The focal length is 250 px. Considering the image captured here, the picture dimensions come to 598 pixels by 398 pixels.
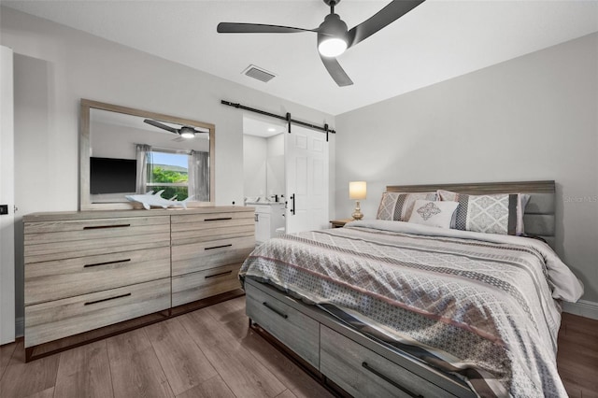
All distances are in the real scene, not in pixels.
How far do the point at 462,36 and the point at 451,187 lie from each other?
1560 millimetres

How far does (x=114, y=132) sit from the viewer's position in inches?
91.0

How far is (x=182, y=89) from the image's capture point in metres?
2.72

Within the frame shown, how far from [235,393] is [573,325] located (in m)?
2.74

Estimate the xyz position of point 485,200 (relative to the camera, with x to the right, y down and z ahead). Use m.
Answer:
(1.73, 0.01, 2.30)

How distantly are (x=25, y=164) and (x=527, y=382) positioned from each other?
318 cm

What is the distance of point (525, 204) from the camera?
2.35 metres

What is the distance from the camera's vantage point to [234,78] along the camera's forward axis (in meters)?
3.01

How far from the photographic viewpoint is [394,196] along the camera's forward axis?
2975 mm

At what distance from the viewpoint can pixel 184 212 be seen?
88.0 inches

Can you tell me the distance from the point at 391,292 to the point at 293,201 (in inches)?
108

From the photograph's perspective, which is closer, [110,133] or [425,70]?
[110,133]

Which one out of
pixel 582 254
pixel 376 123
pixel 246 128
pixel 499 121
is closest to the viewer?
pixel 582 254

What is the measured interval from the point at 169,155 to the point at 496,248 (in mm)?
2963

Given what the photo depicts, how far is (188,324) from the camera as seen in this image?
206cm

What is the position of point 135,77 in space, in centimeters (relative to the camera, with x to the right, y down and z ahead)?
(-160, -120, 244)

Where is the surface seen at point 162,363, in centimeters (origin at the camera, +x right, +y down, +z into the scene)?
(-87, 105, 158)

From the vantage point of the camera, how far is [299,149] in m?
3.87

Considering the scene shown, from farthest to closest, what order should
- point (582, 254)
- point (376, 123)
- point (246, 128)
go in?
point (246, 128) → point (376, 123) → point (582, 254)

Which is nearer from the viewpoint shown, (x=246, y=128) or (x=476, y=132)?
(x=476, y=132)

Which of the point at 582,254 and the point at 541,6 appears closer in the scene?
the point at 541,6

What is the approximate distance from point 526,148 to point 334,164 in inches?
99.3

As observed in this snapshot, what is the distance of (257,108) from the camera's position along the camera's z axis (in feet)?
10.9
